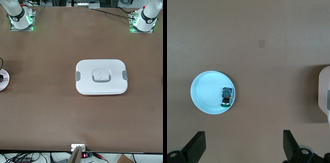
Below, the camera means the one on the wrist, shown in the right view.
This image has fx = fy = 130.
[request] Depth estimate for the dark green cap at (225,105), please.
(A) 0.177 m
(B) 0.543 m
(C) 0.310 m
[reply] (B) 0.543 m
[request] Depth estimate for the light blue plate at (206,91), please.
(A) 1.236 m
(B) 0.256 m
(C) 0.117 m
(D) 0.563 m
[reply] (D) 0.563 m
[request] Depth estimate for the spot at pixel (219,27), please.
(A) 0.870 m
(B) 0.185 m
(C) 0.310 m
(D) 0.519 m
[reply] (D) 0.519 m
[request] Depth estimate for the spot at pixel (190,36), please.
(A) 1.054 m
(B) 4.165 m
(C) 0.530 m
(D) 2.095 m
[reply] (C) 0.530 m
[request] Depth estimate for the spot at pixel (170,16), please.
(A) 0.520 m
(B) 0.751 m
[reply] (A) 0.520 m
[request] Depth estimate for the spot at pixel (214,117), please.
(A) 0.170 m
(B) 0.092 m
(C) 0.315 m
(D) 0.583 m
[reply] (D) 0.583 m
